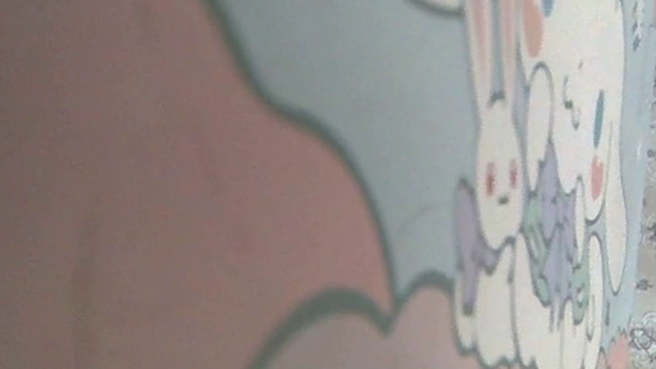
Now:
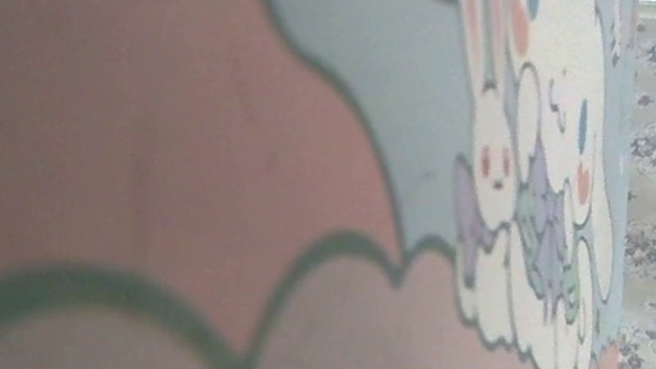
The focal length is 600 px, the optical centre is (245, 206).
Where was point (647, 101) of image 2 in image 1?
out of view
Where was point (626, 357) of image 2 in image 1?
out of view
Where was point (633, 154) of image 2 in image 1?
out of view
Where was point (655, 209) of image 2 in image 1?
out of view
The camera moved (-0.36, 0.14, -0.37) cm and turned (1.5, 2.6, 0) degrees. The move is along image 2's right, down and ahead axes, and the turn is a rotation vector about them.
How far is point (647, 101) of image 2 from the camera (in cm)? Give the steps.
In image 1: out of view, so can't triangulate
Estimated depth ≈ 65.7 cm
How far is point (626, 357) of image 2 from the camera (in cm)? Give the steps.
In image 1: out of view, so can't triangulate
Estimated depth ≈ 59.0 cm
